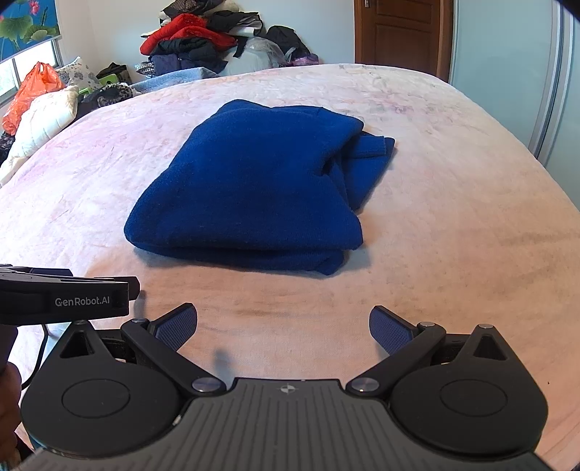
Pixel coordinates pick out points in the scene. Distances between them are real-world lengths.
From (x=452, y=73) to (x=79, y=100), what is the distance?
71.09 inches

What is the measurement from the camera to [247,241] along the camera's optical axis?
195 millimetres

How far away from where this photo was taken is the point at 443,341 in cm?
7.6

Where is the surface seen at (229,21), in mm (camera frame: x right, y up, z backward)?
(-425, 1630, -1457)

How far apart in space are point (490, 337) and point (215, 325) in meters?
0.161

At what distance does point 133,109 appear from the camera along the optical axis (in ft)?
1.928

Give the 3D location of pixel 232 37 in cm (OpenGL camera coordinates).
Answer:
(-40.6, 152.4, -155.6)

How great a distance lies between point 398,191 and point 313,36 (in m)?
2.350

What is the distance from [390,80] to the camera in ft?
1.789

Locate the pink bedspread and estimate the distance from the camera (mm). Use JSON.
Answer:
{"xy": [453, 217], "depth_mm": 220}

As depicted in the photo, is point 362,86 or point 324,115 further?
point 362,86

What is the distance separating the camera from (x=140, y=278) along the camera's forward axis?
207 mm

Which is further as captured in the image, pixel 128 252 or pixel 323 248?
pixel 128 252

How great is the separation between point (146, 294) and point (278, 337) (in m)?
0.114

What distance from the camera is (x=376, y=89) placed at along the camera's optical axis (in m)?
0.489

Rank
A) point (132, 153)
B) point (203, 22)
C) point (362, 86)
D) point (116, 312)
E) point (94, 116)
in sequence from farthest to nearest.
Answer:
point (203, 22)
point (94, 116)
point (362, 86)
point (132, 153)
point (116, 312)

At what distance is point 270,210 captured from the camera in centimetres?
20.2

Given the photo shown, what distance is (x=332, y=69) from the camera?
0.631m
